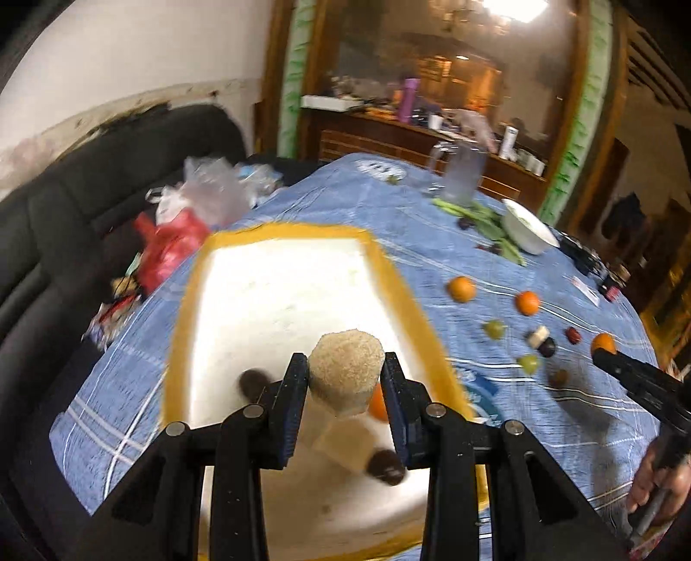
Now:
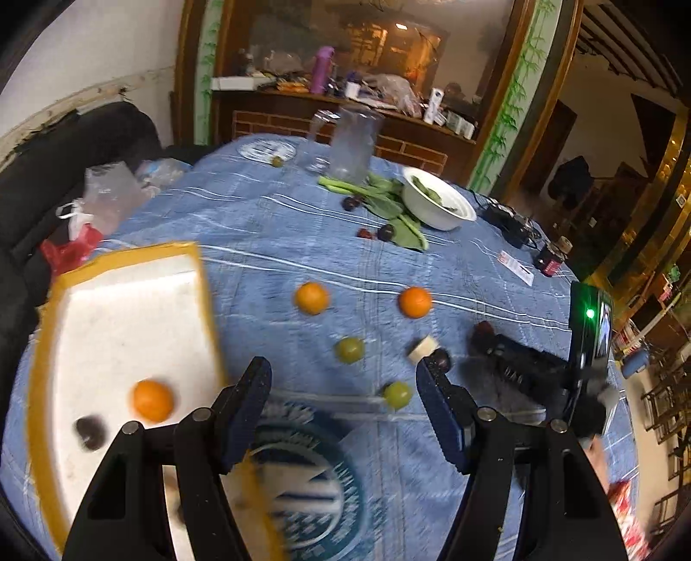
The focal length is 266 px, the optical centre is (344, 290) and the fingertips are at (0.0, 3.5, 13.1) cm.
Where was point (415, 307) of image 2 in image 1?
[529, 307]
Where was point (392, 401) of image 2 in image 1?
[526, 368]
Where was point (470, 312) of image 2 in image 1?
[560, 318]
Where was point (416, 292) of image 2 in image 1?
[530, 295]
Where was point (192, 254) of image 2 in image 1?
[363, 240]
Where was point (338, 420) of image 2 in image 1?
[491, 381]
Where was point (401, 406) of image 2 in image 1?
[532, 373]
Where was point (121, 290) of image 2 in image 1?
[283, 260]
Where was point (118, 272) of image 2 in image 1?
[285, 242]
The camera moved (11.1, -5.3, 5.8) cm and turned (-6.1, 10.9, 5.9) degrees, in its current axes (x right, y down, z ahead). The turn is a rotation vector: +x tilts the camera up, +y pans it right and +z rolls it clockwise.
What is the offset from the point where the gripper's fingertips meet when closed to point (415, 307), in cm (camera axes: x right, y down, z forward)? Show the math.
Same point in image 1: (529, 307)
Lens distortion: too large to triangulate
Depth by eye: about 27.1 cm
Right of the camera: about 7.4 cm
Down from the camera: about 1.8 cm
From the fingertips = (right, down, depth) - fingertips = (7.4, 1.8, 27.1) - (0.0, 3.5, 13.1) = (7.4, -1.7, 14.0) cm
If I closed now, would that point be between the fingertips? no
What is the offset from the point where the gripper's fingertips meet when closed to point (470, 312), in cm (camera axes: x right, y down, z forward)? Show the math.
Same point in image 1: (560, 318)
Lens distortion: noticeable, but triangulation still works here
Corrected for the turn = (560, 318) rotated by (6.1, -10.9, -5.9) degrees = (486, 271)
Shift in y = 271 - 312 = -41 px
Pixels from centre = 271 - 290 = -19 px
Depth = (focal length * move down - pixels from centre * move ahead) / shift = (266 * (-5.3) - (-19) * 5.8) / (-41) = (-1409.8 - (-110.2)) / (-41) = -1299.6 / (-41) = 31.7 cm
Right of the camera: about 16.3 cm
Down from the camera: about 2.9 cm
From the fingertips = (right, down, depth) - fingertips = (16.3, 2.9, 31.7) - (0.0, 3.5, 13.1) = (16.3, -0.6, 18.6) cm
If I closed now, would that point be between the fingertips? no
